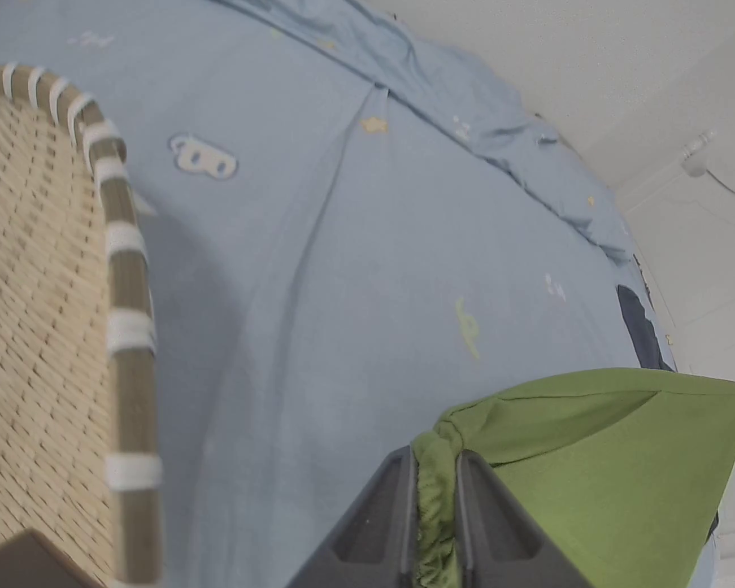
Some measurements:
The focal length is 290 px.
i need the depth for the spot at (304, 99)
~26.4 centimetres
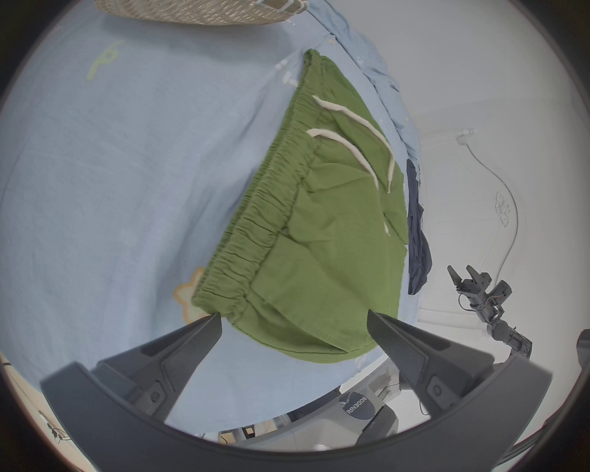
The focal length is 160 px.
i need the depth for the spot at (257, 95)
~11.7 centimetres
